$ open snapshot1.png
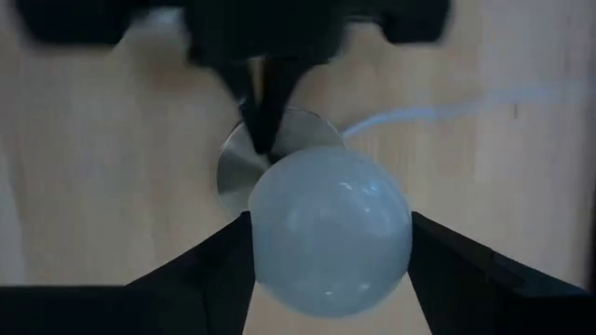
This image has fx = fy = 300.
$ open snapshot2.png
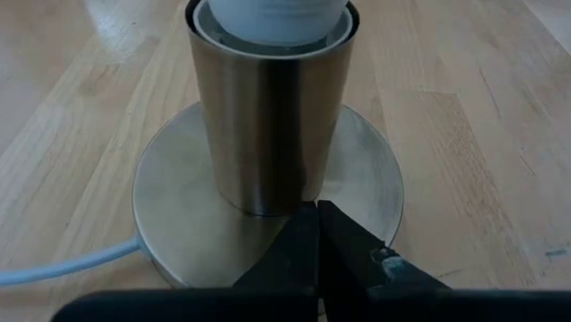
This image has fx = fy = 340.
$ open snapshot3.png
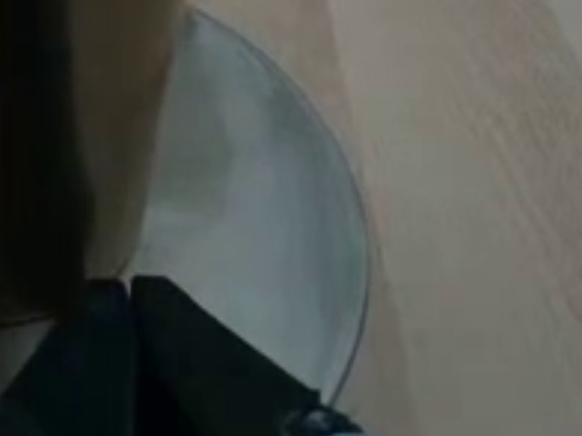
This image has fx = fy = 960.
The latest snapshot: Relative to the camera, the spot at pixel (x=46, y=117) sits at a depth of 9.3 centimeters.
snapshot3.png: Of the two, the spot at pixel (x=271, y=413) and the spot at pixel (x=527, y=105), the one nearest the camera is the spot at pixel (x=271, y=413).
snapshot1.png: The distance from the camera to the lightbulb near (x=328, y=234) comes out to 8.9 centimeters.
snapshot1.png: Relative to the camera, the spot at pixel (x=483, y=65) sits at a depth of 25.0 centimeters.
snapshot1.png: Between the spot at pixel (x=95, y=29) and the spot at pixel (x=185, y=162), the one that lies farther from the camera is the spot at pixel (x=185, y=162).
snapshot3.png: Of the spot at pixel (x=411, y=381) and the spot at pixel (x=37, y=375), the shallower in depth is the spot at pixel (x=37, y=375).
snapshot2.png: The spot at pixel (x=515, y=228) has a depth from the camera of 13.7 centimeters.
